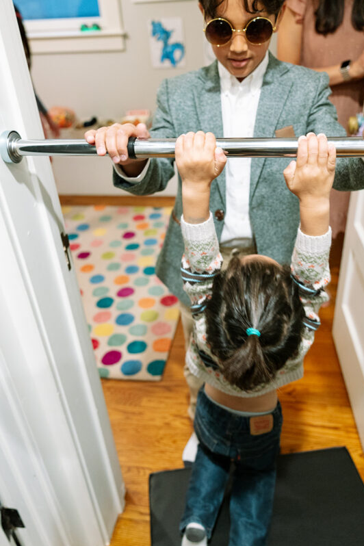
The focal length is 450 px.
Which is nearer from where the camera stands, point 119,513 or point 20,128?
point 20,128

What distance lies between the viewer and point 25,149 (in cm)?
68

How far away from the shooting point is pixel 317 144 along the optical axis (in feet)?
2.14

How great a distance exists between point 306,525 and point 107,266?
1488 millimetres

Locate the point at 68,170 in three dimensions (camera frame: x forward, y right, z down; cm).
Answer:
(284, -71, -64)

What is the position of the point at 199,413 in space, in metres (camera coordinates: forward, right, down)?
(1.11, 0.04, 0.34)

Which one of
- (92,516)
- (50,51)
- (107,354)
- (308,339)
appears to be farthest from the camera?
(50,51)

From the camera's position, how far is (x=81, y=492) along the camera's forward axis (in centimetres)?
106

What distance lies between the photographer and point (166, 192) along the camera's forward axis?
281cm

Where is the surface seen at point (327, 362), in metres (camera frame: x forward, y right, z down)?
(1.70, 0.54, 0.33)

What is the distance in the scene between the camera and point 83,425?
103 centimetres

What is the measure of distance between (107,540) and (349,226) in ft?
3.86

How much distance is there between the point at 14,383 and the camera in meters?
0.84

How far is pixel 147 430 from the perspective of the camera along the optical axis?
4.90ft

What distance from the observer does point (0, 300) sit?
0.76 m

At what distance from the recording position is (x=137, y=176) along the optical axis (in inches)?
34.8

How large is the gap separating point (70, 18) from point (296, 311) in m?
2.39

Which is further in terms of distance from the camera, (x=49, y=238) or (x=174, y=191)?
(x=174, y=191)

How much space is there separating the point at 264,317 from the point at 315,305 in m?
0.11

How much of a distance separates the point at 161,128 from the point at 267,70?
0.81 ft

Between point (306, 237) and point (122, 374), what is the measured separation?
3.70ft

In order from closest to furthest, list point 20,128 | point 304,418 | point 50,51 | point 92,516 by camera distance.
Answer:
point 20,128 → point 92,516 → point 304,418 → point 50,51

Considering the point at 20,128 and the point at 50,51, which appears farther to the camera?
the point at 50,51
